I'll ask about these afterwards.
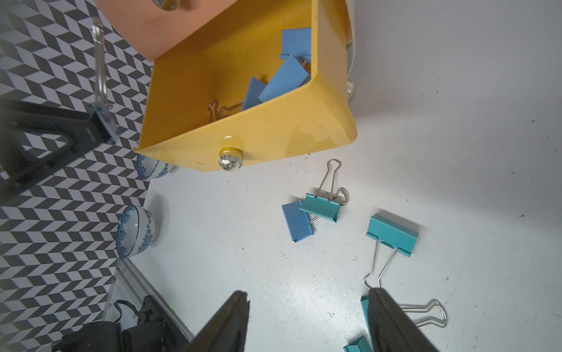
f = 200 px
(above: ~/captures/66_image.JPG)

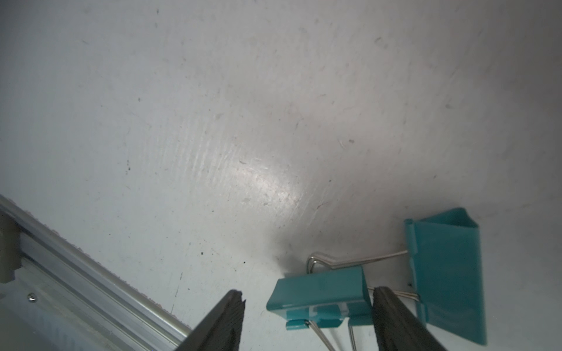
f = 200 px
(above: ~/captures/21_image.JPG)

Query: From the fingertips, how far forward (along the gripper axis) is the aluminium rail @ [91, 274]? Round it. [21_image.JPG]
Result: Roughly 5 cm.
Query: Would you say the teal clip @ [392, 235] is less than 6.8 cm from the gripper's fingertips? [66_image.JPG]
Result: no
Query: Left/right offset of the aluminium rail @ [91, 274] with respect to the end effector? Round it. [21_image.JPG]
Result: 17 cm to the left to line up with the aluminium rail @ [91, 274].
